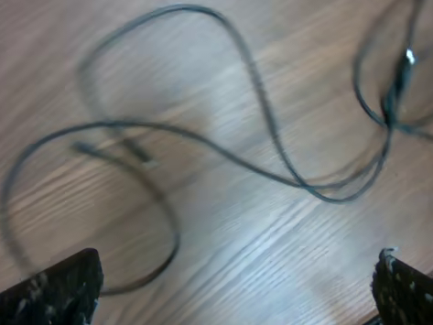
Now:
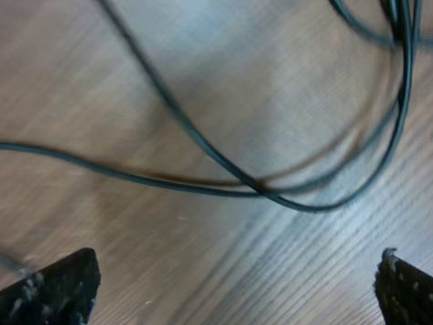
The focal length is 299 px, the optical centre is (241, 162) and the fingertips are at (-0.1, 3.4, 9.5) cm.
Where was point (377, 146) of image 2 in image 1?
[367, 173]
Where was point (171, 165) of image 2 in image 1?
[261, 162]
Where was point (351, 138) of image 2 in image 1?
[354, 167]
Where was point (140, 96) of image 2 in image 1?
[257, 122]
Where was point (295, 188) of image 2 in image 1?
[322, 187]
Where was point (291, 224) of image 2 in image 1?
[314, 210]
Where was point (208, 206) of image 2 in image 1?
[274, 189]
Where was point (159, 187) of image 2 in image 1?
[252, 172]
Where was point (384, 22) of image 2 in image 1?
[380, 112]
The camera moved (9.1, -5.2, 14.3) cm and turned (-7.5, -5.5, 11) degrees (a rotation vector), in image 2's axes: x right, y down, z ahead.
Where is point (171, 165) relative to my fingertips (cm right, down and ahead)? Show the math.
In image 1: (261, 162)
Lens distortion: small
Corrected for the turn = (261, 162) rotated by (7.5, 5.5, -11) degrees = (286, 116)
Shift in x = 286 − 171 = 115 px
Pixels from centre = 286 − 241 = 45 px
Depth = (focal length × move right − pixels from centre × move ahead) ÷ shift = (299 × 9.1 − 45 × 14.3) ÷ 115 = (2720.9 − 643.5) ÷ 115 = 2077.4 ÷ 115 = 18.1 cm
Right of the camera = (x − centre x) × depth ÷ focal length = (171 − 241) × 18.1 ÷ 299 = -4.2 cm
Down from the camera = (y − centre y) × depth ÷ focal length = (165 − 162) × 18.1 ÷ 299 = 0.2 cm
Offset = (right, down, depth) − fingertips = (-4.2, 0.2, 18.1) − (-0.1, 3.4, 9.5) = (-4.1, -3.2, 8.6) cm
Between the fingers? no
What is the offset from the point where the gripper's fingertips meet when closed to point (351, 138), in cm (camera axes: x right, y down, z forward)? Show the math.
In image 1: (354, 167)
Lens distortion: small
Corrected for the turn = (354, 167) rotated by (7.5, 5.5, -11) degrees = (384, 102)
Shift in y = 102 − 138 = -36 px
Pixels from centre = 102 − 162 = -60 px
Depth = (focal length × move down − pixels from centre × move ahead) ÷ shift = (299 × (-5.2) − (-60) × 14.3) ÷ (-36) = (-1554.8 − (-858)) ÷ (-36) = -696.8 ÷ (-36) = 19.4 cm
Right of the camera = (x − centre x) × depth ÷ focal length = (351 − 241) × 19.4 ÷ 299 = 7.1 cm
Down from the camera = (y − centre y) × depth ÷ focal length = (138 − 162) × 19.4 ÷ 299 = -1.6 cm
Offset = (right, down, depth) − fingertips = (7.1, -1.6, 19.4) − (-0.1, 3.4, 9.5) = (7.2, -5.0, 9.9) cm
Between the fingers? no
